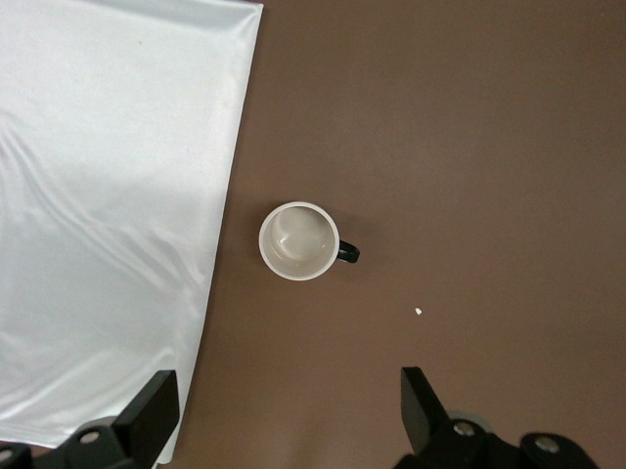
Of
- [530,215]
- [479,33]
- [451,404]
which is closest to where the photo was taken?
[479,33]

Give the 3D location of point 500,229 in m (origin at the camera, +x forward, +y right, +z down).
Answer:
(0.528, 0.259, -0.010)

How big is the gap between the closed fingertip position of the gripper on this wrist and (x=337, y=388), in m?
0.441

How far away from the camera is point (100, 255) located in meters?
0.536

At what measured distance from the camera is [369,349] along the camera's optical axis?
21.98 inches

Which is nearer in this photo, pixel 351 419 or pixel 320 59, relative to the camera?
pixel 320 59

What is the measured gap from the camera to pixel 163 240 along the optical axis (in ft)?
1.747

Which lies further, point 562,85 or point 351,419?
point 351,419

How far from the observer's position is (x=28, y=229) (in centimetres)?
53.0

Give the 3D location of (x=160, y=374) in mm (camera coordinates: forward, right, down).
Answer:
(142, -59, 53)

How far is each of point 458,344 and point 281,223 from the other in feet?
1.032

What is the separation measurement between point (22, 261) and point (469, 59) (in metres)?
0.680

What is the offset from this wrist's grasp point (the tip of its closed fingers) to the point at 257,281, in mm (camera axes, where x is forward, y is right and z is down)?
(381, -72, 6)

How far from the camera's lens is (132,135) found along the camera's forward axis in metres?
0.510

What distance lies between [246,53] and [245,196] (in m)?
0.188

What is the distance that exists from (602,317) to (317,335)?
0.417 m

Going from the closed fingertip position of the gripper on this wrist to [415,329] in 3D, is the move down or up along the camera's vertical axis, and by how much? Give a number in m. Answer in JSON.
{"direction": "down", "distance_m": 0.078}

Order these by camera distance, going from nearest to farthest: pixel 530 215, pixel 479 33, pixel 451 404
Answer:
pixel 479 33 < pixel 530 215 < pixel 451 404

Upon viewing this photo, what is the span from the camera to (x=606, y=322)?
54.9cm

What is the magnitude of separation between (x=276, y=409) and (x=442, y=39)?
575mm

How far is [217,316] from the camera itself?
0.552 m

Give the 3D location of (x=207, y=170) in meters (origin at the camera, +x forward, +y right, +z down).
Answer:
(0.517, -0.147, -0.090)

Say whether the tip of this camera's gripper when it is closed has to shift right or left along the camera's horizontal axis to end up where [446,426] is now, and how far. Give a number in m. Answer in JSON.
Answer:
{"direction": "right", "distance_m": 0.048}

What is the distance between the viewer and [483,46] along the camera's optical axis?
0.491 m

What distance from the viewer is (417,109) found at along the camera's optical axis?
0.505m

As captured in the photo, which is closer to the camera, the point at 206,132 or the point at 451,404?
the point at 206,132

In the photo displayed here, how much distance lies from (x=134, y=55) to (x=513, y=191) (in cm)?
54.1
